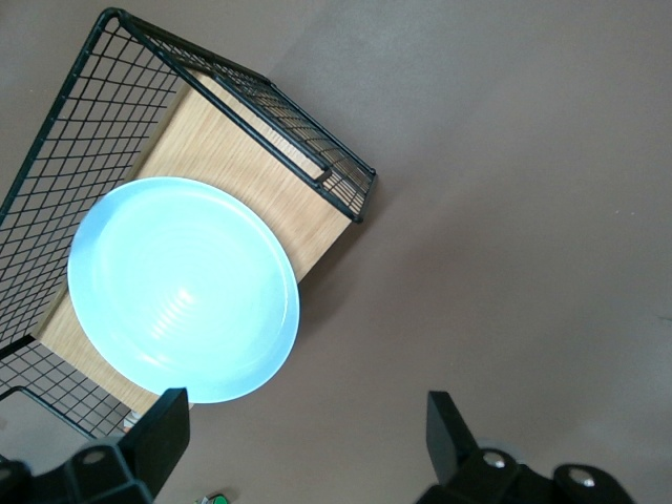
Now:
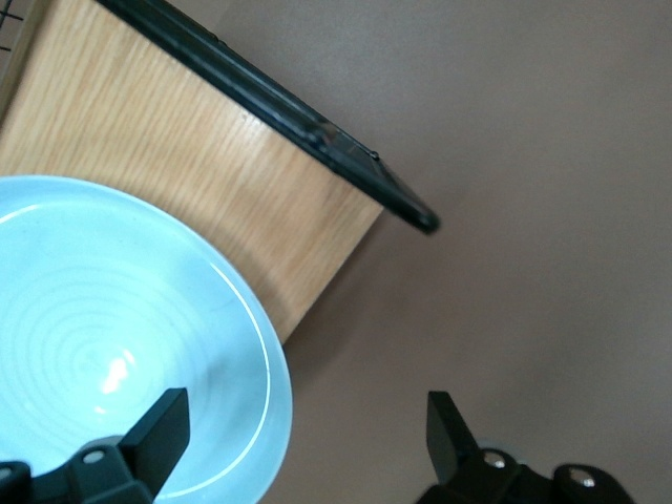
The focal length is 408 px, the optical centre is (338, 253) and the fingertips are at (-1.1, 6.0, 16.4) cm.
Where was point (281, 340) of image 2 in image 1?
[297, 280]
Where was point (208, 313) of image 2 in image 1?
[256, 261]
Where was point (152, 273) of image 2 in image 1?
[227, 235]
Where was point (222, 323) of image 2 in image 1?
[263, 268]
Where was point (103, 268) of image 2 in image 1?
[199, 230]
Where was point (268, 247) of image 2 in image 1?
[294, 226]
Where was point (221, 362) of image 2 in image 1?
[260, 290]
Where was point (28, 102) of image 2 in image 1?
[171, 135]
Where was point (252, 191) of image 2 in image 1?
[287, 194]
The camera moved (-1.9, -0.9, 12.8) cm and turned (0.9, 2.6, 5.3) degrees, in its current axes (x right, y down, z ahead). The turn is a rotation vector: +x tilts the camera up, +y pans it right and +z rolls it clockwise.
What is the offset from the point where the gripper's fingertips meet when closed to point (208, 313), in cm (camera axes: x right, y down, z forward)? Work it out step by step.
In image 1: (256, 261)
Lens distortion: small
Corrected for the turn = (256, 261) rotated by (-0.9, -2.6, -5.3) degrees = (238, 276)
Disparity in y = 276 − 313 = -37 px
Pixels from centre = 276 − 253 = 23 px
Depth = (focal length × move down − pixels from centre × move ahead) ÷ disparity = (408 × (-0.9) − 23 × 12.8) ÷ (-37) = (-367.2 − 294.4) ÷ (-37) = -661.6 ÷ (-37) = 17.9 cm
Right of the camera = (x − centre x) × depth ÷ focal length = (208 − 338) × 17.9 ÷ 408 = -5.7 cm
Down from the camera = (y − centre y) × depth ÷ focal length = (313 − 253) × 17.9 ÷ 408 = 2.6 cm
Offset = (right, down, depth) − fingertips = (-5.7, 2.6, 17.9) − (-1.1, 6.0, 16.4) = (-4.6, -3.4, 1.5) cm
Would the fingertips close on that exact spot? no
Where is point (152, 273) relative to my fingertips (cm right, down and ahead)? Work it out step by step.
In image 1: (227, 235)
Lens distortion: small
Corrected for the turn = (227, 235) rotated by (-0.9, -2.6, -5.3) degrees = (206, 253)
Disparity in x = 206 − 152 = 54 px
Pixels from centre = 206 − 338 = -132 px
Depth = (focal length × move right − pixels from centre × move ahead) ÷ disparity = (408 × (-1.9) − (-132) × 12.8) ÷ 54 = (-775.2 − (-1689.6)) ÷ 54 = 914.4 ÷ 54 = 16.9 cm
Right of the camera = (x − centre x) × depth ÷ focal length = (152 − 338) × 16.9 ÷ 408 = -7.7 cm
Down from the camera = (y − centre y) × depth ÷ focal length = (273 − 253) × 16.9 ÷ 408 = 0.8 cm
Offset = (right, down, depth) − fingertips = (-7.7, 0.8, 16.9) − (-1.1, 6.0, 16.4) = (-6.6, -5.2, 0.5) cm
Would the fingertips close on that exact spot? no
